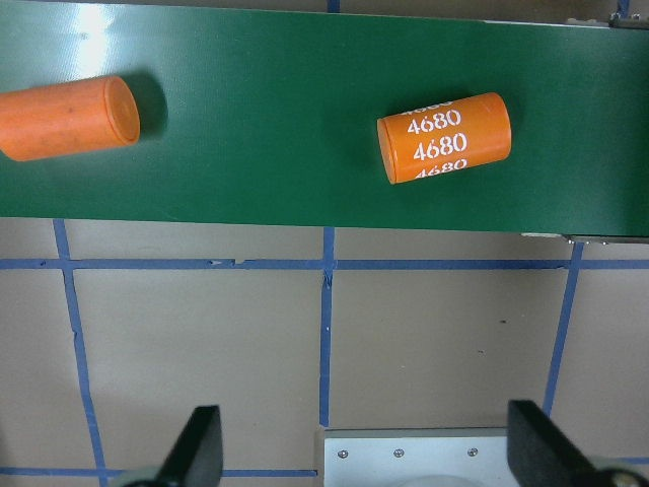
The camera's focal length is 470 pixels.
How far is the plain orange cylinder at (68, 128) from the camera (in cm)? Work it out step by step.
Actual span ≈ 4.5 cm
Endpoints: (62, 83), (72, 153)
Apparent span = √((72 - 62)² + (153 - 83)²) = 71 px
Distance = focal length × actual span / apparent span = 470 × 4.5 / 71 = 29.8 cm
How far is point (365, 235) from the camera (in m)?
0.438
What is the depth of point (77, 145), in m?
0.309
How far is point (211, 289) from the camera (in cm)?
45.2
